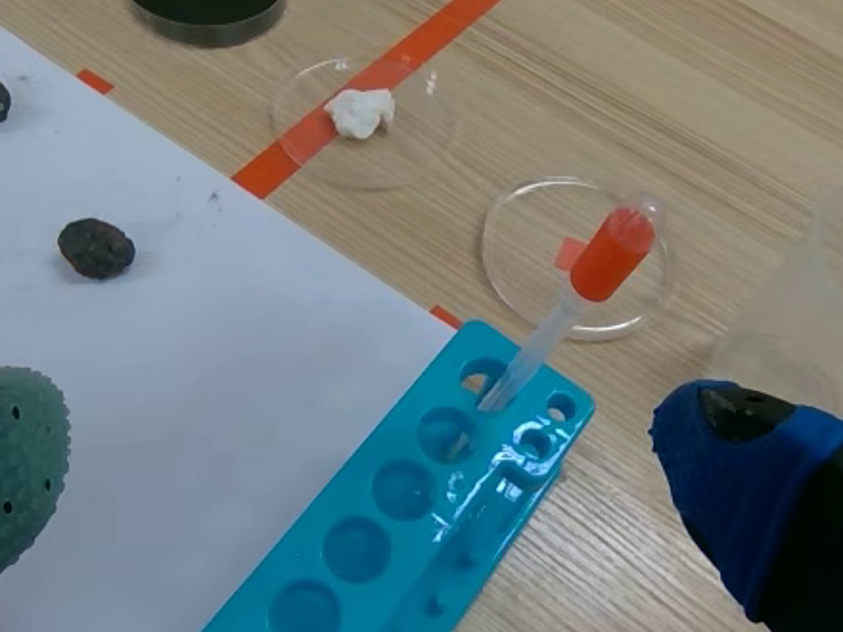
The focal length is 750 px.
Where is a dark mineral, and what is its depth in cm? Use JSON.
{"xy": [100, 251], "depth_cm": 30.5}
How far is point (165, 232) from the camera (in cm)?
33.0
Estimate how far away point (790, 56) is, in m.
0.439
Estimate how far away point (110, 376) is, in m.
0.296
